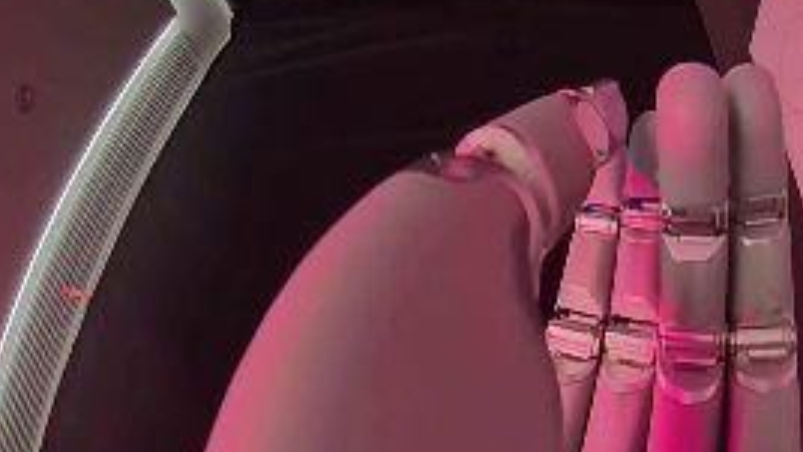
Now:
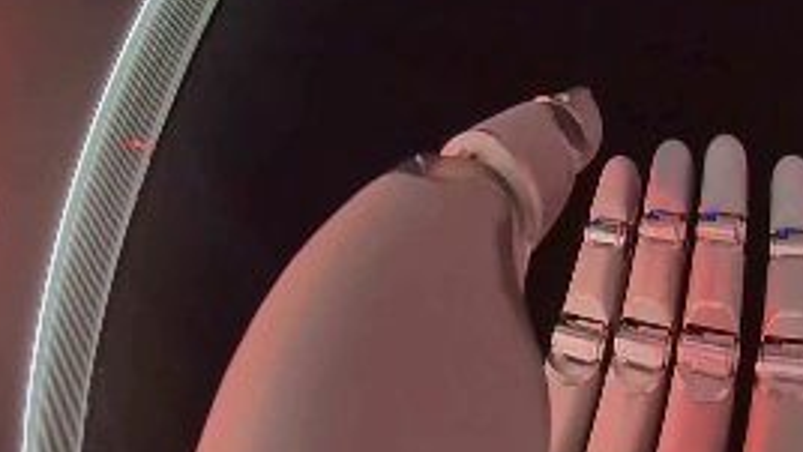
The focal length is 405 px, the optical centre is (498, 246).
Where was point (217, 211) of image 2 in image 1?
[155, 368]
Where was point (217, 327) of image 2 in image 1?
out of view
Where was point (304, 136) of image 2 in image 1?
[243, 297]
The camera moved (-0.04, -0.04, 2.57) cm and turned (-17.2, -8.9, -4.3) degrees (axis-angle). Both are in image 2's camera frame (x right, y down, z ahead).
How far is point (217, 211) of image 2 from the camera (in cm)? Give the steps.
Same point in image 1: (155, 368)
Lens distortion: too large to triangulate
Depth ≈ 80.1 cm
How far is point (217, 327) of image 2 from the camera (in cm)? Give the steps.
Same point in image 1: out of view, so can't triangulate
Depth ≈ 71.8 cm
